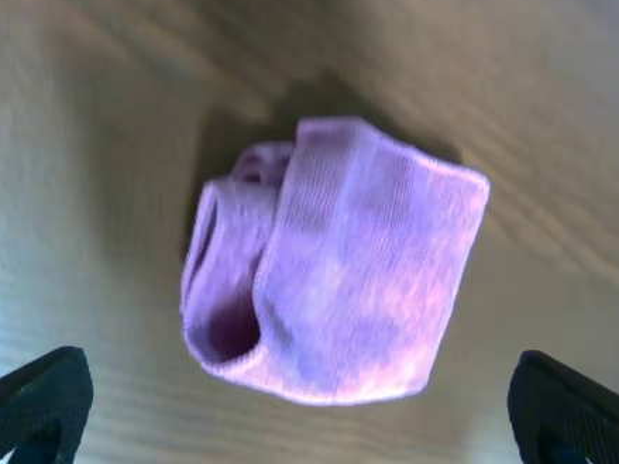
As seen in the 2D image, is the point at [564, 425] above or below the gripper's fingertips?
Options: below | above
below
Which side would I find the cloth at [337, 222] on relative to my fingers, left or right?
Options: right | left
right
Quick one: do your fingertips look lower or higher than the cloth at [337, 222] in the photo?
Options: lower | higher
lower
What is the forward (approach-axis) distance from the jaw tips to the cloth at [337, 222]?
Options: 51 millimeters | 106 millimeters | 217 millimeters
106 millimeters
